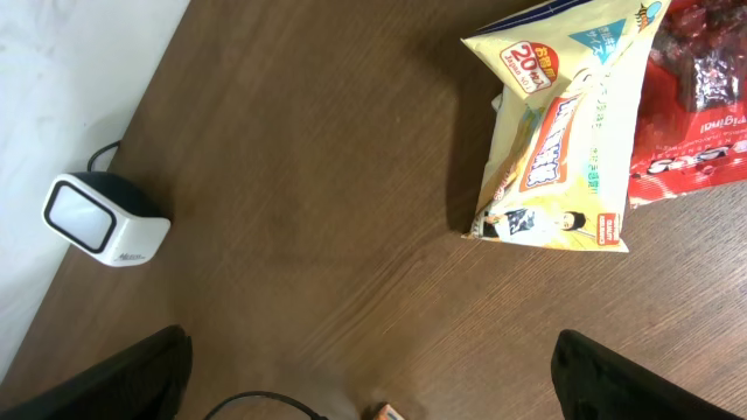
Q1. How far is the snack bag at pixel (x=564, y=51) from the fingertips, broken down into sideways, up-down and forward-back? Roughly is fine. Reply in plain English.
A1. In the end effector's own frame, reaching the snack bag at pixel (x=564, y=51) takes a move of 12 centimeters to the right, 6 centimeters up and 19 centimeters forward.

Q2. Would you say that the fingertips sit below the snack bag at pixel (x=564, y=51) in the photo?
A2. Yes.

